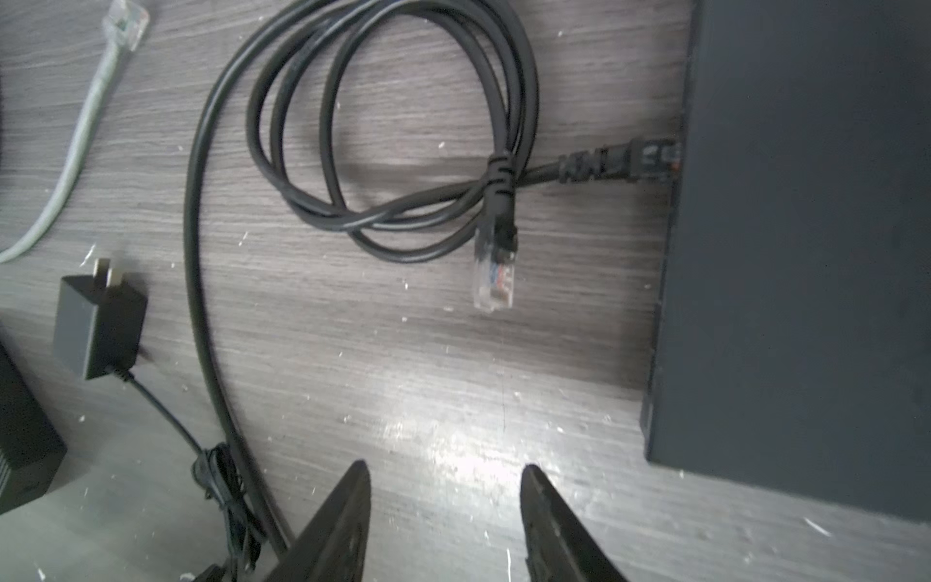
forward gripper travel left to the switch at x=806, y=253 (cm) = 1.6
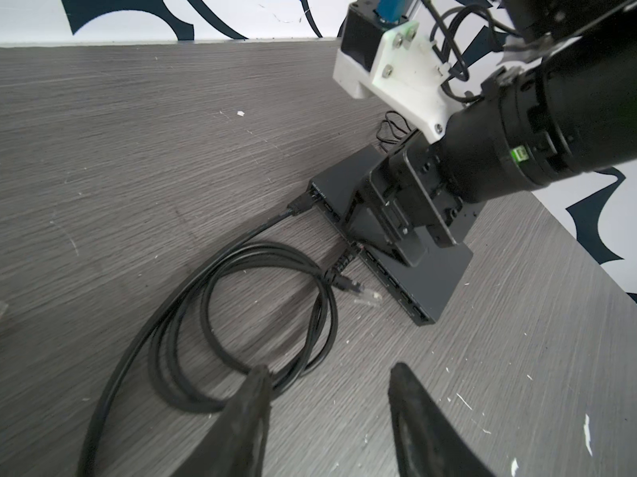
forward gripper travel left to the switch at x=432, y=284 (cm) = 13.2
